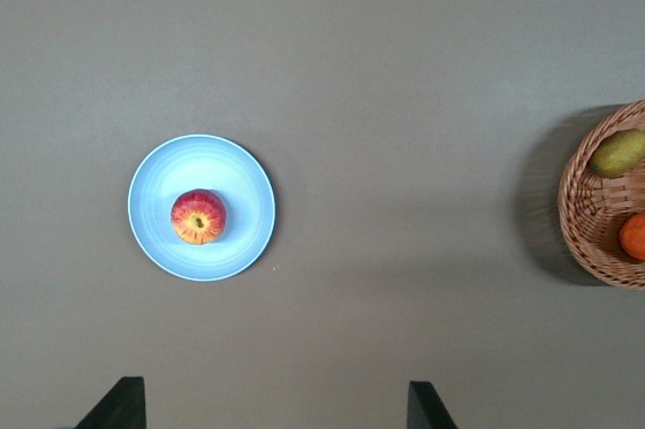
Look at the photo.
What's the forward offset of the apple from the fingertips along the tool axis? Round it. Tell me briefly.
Approx. 40 cm.
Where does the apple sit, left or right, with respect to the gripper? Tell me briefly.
My answer: left.
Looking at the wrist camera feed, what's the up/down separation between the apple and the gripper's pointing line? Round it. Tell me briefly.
6 cm up in the tool frame.
